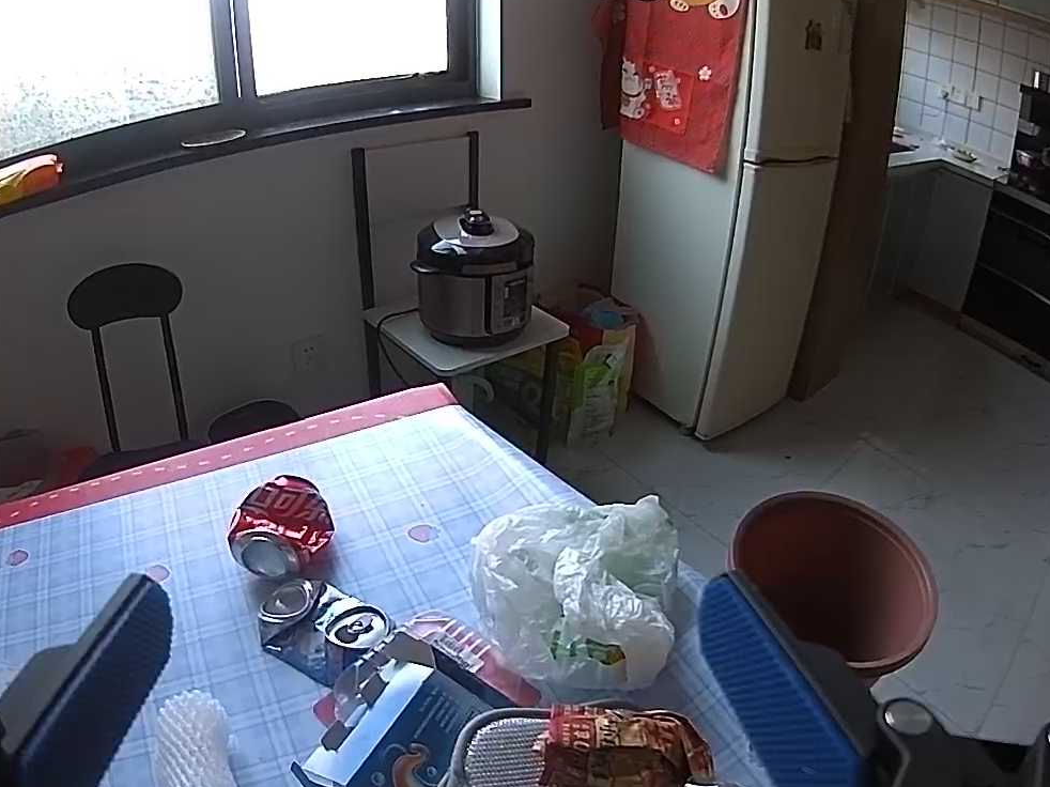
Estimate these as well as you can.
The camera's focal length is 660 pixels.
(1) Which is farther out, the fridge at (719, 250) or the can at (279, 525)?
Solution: The fridge.
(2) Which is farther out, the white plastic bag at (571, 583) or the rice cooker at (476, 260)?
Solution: The rice cooker.
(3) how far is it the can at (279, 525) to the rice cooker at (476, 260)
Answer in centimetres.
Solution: 91.5 centimetres.
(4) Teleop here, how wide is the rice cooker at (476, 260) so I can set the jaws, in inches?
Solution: 10.1 inches.
